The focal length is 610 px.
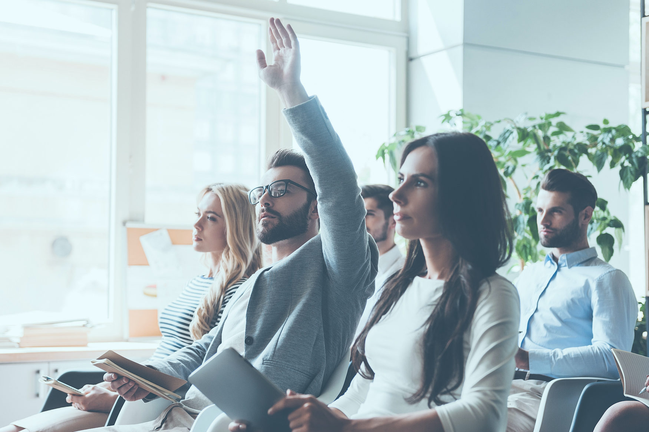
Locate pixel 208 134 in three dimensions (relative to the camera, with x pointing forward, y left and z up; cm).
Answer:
(387, 73, 52)

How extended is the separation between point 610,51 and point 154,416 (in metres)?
3.89

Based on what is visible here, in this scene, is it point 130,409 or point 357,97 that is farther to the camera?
point 357,97

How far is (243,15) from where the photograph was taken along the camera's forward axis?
3.93 m

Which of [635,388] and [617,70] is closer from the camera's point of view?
[635,388]

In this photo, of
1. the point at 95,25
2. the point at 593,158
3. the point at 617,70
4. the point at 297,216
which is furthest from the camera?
the point at 617,70

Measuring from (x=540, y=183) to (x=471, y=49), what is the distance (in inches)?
43.4

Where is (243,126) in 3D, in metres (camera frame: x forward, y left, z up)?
(3.97, 0.52, 0.58)

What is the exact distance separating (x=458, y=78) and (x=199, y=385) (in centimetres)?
318

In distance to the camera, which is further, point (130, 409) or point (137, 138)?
point (137, 138)

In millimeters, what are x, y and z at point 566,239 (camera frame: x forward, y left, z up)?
(2605, -1030, -101)

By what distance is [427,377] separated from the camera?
46.1 inches

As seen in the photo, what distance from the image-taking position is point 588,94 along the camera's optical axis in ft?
13.9

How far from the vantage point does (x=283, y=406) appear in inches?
43.5

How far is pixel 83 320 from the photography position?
10.7 feet

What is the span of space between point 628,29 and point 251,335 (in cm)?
394

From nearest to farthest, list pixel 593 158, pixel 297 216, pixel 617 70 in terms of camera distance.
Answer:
pixel 297 216 → pixel 593 158 → pixel 617 70

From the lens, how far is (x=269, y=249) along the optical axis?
2.32 metres

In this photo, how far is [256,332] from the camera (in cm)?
161

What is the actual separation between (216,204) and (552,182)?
1.44 m

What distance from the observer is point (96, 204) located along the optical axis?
3.60 metres

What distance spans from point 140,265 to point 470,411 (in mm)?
2777

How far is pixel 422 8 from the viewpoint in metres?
4.25
